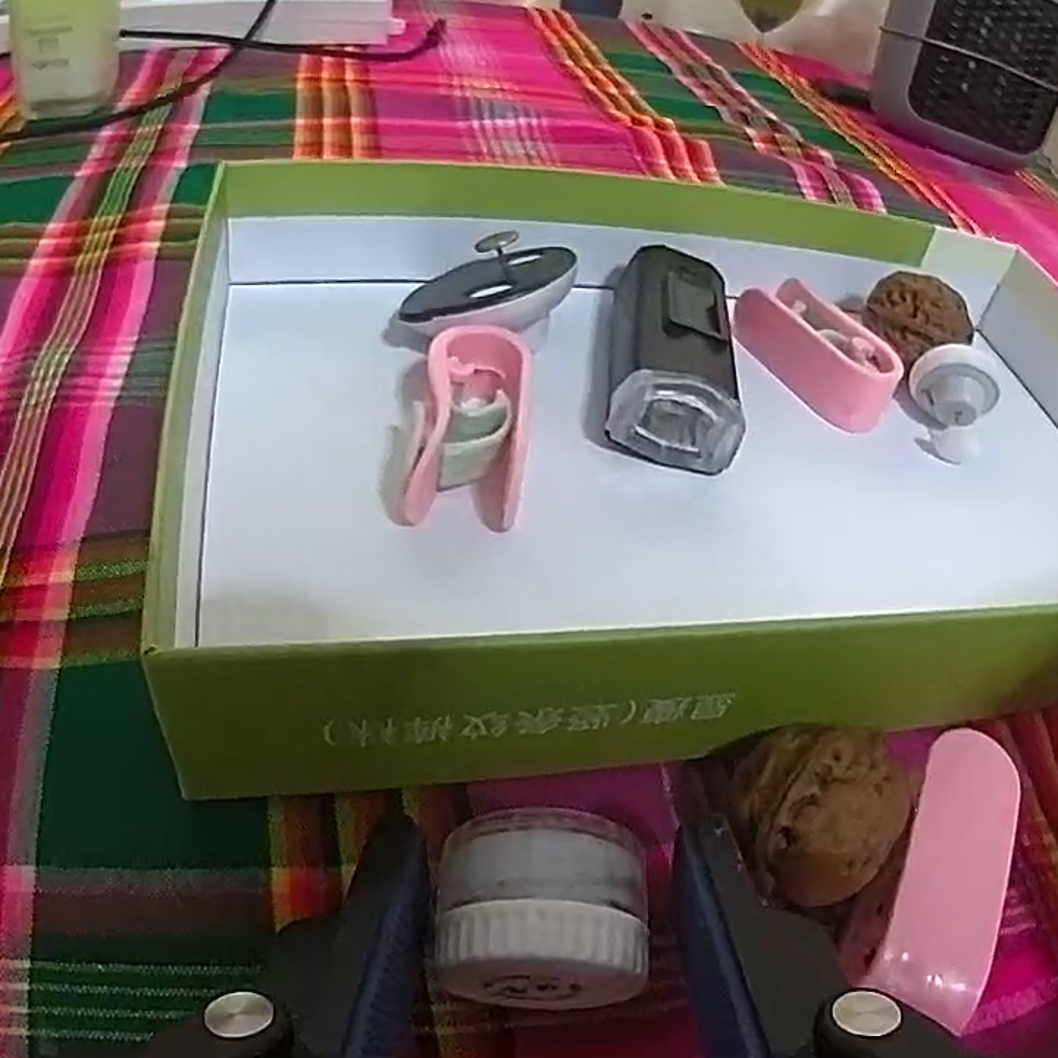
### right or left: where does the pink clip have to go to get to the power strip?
Left

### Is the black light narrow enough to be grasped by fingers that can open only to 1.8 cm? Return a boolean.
False

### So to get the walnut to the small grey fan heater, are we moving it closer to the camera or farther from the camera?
Farther

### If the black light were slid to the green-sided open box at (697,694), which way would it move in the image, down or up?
Down

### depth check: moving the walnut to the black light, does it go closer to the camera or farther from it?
Farther

